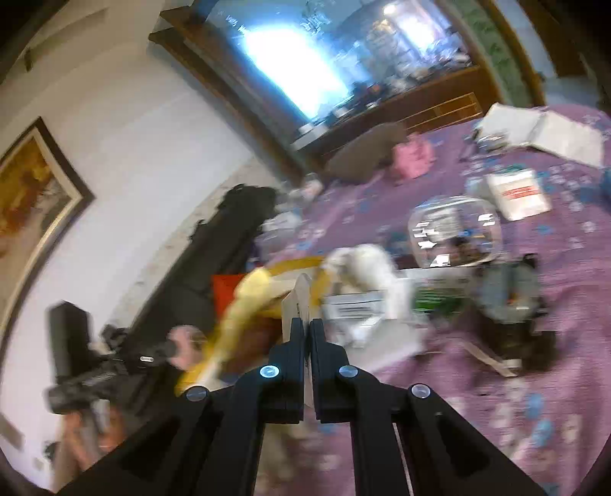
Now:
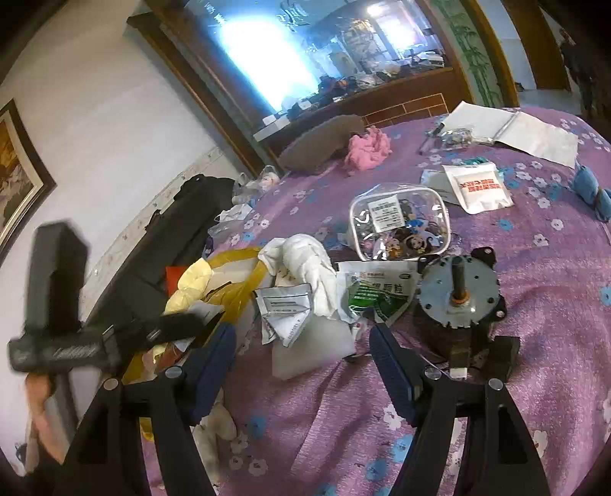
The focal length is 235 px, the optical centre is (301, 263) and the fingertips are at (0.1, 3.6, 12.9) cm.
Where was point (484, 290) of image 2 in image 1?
[528, 291]
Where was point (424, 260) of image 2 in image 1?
[479, 265]
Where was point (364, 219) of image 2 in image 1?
[422, 229]
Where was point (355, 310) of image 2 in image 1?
[421, 313]
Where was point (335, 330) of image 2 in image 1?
[404, 332]
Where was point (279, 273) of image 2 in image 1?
[345, 281]
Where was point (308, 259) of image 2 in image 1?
[376, 267]
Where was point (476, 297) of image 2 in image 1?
[523, 297]
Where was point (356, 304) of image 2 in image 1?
[421, 307]
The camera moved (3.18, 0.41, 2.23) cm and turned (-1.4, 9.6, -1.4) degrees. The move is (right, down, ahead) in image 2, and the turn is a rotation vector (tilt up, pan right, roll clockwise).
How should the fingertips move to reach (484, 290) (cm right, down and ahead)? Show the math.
Match in image 1: (528, 291)
Lens distortion: too large to triangulate
Depth by eye ≈ 11.0 cm
Right of the camera ≈ 11.1 cm
Down from the camera ≈ 1.6 cm
Offset = (right, down, depth) − fingertips = (11.1, 1.6, 11.0) − (0.1, 3.6, 12.9) = (11.0, -2.0, -1.9) cm
If I closed now, would that point be between the fingertips? no
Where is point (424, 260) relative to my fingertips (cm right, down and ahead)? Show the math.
Match in image 1: (479, 265)
Lens distortion: too large to triangulate
Depth by eye ≈ 15.1 cm
Right of the camera ≈ 8.8 cm
Down from the camera ≈ -0.2 cm
Offset = (right, down, depth) − fingertips = (8.8, -0.2, 15.1) − (0.1, 3.6, 12.9) = (8.7, -3.8, 2.2) cm
If I closed now, would that point be between the fingertips? no
